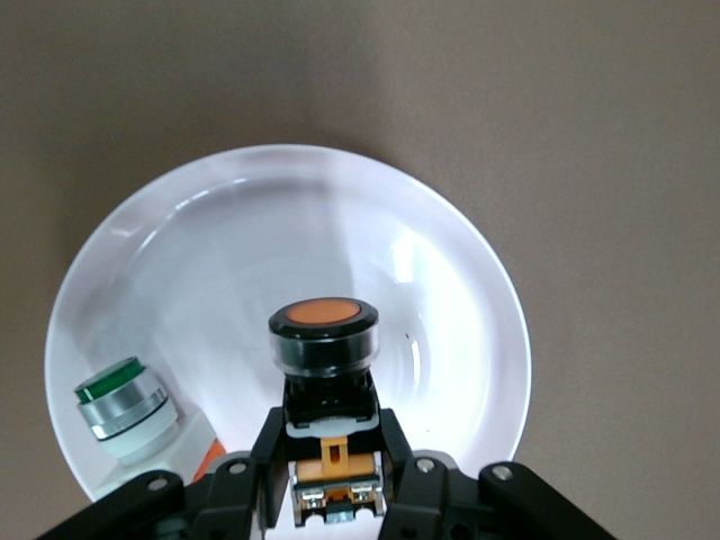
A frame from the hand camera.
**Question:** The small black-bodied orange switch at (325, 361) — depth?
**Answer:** 12 cm, roughly.

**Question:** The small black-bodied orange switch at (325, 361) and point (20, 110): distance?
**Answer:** Roughly 15 cm in a straight line.

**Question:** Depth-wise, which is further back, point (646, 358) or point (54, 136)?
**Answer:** point (646, 358)

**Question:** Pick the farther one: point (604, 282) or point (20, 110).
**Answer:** Point (604, 282) is the farther one.

